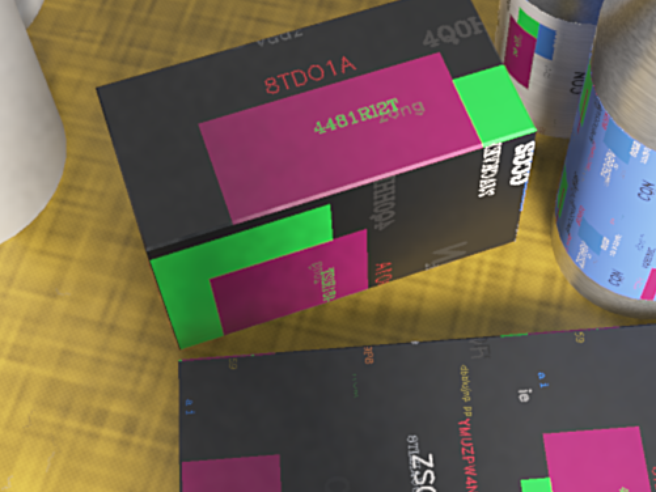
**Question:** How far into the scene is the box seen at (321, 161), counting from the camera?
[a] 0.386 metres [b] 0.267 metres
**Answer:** a

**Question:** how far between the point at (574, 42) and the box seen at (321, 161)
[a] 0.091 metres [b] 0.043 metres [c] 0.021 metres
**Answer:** a

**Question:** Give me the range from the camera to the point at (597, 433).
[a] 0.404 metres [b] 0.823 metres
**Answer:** a

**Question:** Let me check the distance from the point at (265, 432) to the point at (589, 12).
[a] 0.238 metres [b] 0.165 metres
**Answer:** b

